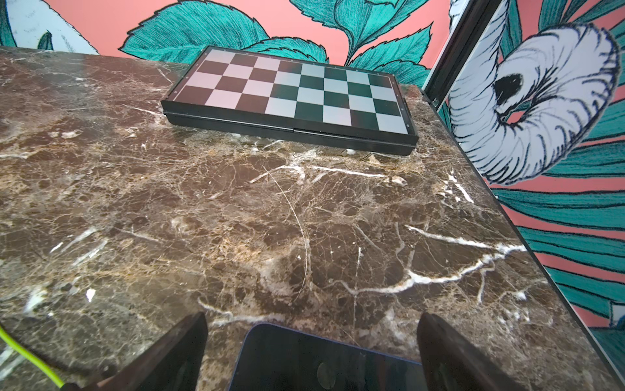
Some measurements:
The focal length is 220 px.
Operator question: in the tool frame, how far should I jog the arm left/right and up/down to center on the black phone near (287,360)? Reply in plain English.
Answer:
The in-plane displacement from the gripper axis to the black phone near (287,360) amounts to 14 mm left and 53 mm down.
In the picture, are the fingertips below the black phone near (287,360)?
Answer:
No.
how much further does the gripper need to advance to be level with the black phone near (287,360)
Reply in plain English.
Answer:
For the fingertips to be even with the black phone near (287,360), the arm must advance 16 mm.
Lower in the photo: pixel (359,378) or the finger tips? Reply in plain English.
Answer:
In the photo, pixel (359,378) appears lower than the finger tips.
